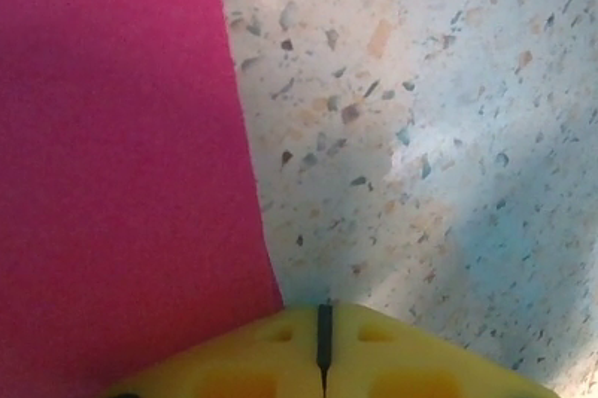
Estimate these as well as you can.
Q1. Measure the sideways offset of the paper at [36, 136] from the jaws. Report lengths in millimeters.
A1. 30 mm to the left

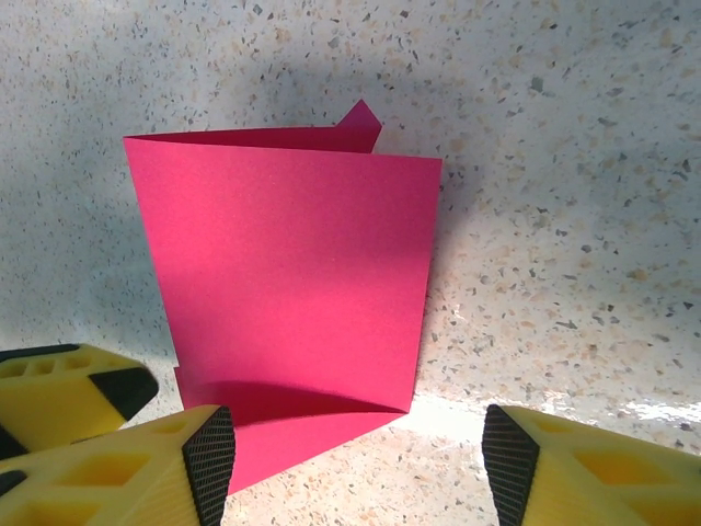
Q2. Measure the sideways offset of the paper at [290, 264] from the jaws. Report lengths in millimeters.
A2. 21 mm to the left

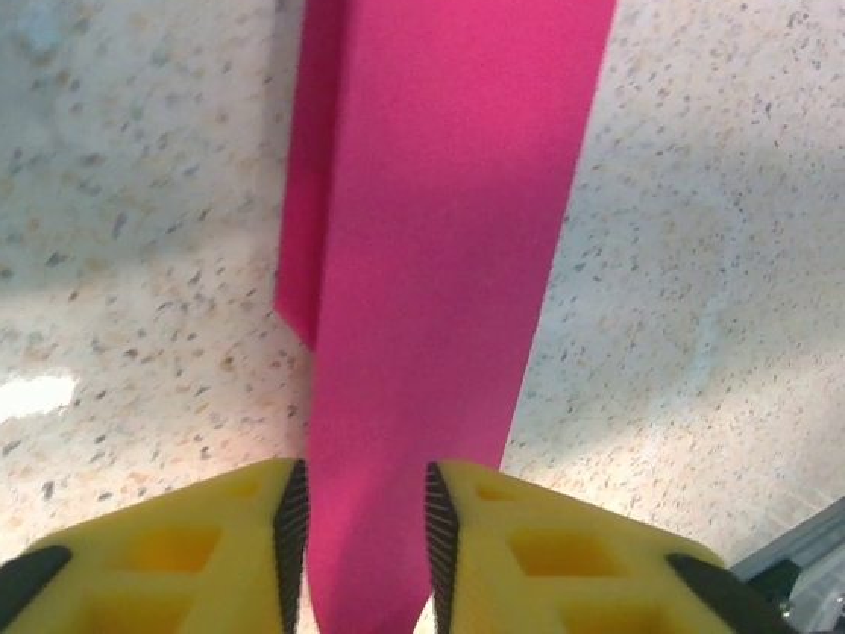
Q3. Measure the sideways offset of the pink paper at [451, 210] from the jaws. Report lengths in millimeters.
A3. 21 mm to the right

